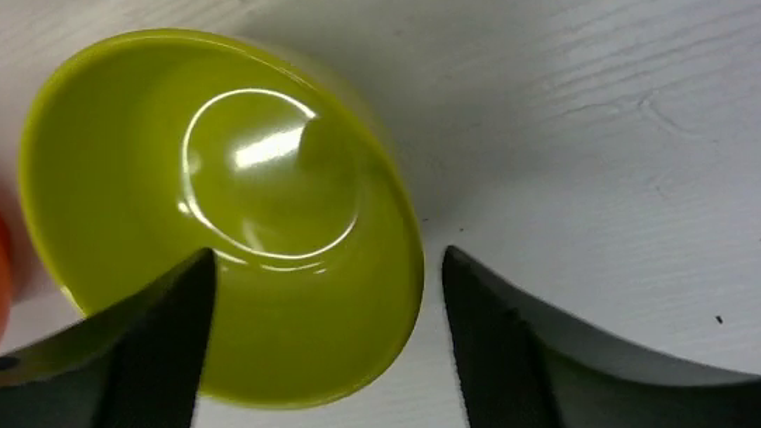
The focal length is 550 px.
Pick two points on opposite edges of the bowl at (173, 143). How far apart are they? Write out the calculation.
True span ≈ 10.7 cm
Edge pixels: (45, 85), (411, 330)
Span in pixels = √((411 − 45)² + (330 − 85)²) = 440 px
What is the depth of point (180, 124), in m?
0.17
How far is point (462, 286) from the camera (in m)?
0.13
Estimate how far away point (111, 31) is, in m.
0.18
